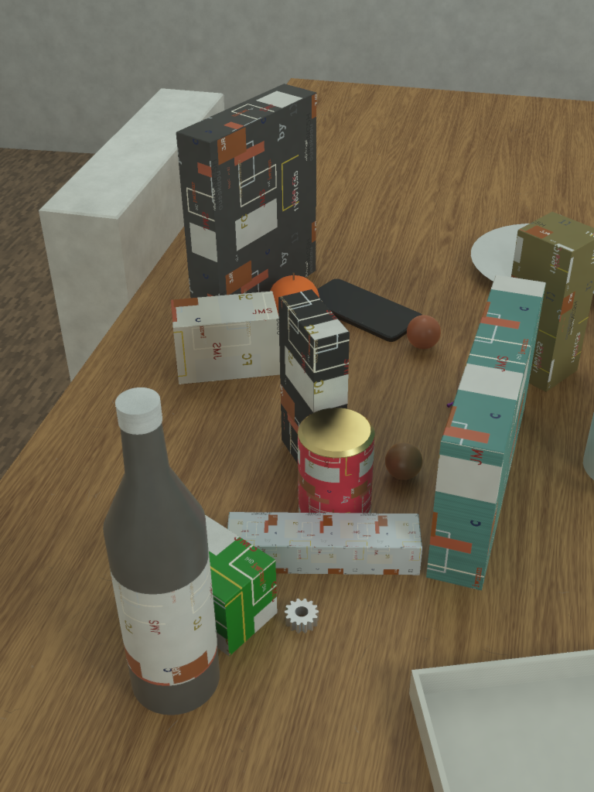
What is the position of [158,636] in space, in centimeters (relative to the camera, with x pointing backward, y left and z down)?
(-74.0, 10.7, 18.5)

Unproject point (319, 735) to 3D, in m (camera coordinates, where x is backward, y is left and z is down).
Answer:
(-0.785, -0.018, 0.276)

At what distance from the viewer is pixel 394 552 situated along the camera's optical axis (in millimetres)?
903

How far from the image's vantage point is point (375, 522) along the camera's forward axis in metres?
0.924

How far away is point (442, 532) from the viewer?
877 millimetres

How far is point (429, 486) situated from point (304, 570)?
0.592ft

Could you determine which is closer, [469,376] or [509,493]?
[469,376]

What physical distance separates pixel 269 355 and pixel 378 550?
0.341 meters

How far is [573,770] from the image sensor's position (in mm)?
755

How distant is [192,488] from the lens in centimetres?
102.1

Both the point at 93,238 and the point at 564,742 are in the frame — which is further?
the point at 93,238

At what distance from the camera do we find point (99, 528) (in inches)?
38.36

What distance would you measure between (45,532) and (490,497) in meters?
0.446

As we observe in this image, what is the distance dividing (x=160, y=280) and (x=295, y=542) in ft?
1.908

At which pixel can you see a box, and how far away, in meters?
(226, 337), 1.135 meters

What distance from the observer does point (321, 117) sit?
6.035 ft

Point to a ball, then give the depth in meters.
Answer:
[423,332], 1.193 meters

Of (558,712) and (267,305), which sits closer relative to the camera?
(558,712)

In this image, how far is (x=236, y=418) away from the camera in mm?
1115
